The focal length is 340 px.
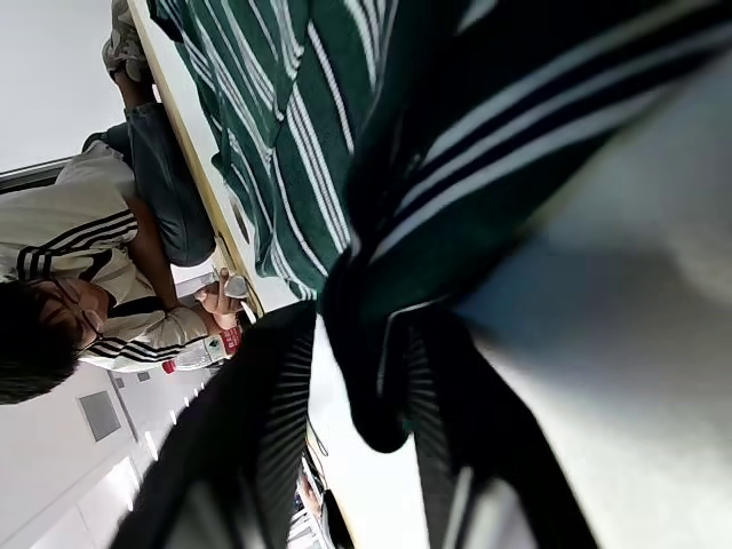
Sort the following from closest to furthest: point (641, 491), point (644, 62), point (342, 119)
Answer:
1. point (644, 62)
2. point (641, 491)
3. point (342, 119)

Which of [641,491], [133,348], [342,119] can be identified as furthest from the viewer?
[133,348]

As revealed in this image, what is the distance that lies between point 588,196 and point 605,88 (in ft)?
0.05

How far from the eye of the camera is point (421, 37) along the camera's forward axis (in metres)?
0.06

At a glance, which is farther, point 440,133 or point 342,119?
point 342,119

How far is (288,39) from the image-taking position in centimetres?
10.0

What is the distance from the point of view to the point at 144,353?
840 millimetres

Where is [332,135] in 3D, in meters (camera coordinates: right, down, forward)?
(-0.011, -0.048, 0.105)

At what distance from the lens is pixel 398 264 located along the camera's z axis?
0.08 metres

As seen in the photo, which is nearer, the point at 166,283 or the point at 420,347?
the point at 420,347

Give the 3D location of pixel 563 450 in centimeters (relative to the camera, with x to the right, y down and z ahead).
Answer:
(4.6, 3.7, 8.1)

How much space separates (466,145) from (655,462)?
2.64 inches

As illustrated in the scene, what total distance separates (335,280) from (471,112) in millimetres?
53

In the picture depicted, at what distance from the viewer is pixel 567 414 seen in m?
0.08

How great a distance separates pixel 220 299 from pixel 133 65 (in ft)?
1.87

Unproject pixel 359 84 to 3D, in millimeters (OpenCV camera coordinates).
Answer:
(-2, -52, 87)

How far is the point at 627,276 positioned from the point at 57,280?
33.30 inches

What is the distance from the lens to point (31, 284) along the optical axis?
600 mm

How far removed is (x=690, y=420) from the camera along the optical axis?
0.06 meters

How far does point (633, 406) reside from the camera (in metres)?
0.06

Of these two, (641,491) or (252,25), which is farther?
(252,25)

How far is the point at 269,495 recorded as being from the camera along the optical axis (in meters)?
0.06

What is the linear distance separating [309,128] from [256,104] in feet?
0.14
